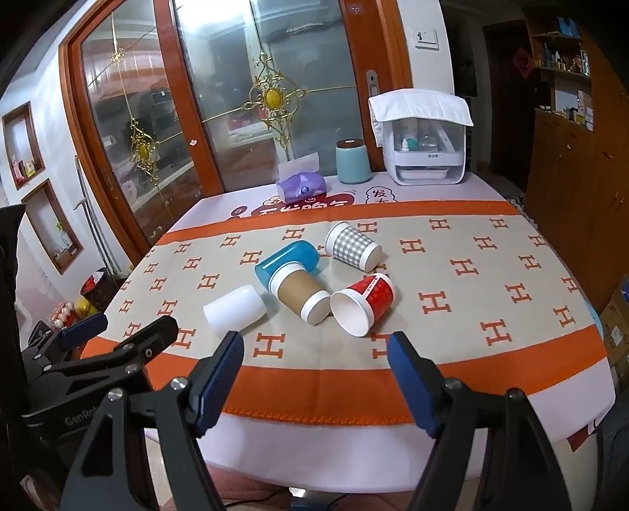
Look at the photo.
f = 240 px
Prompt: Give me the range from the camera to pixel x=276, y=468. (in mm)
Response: About 210mm

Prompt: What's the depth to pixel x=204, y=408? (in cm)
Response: About 6.8cm

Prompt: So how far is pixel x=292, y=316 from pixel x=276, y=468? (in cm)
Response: About 23.6cm

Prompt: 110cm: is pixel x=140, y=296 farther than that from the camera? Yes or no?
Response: No

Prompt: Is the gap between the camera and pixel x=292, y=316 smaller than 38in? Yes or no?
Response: Yes

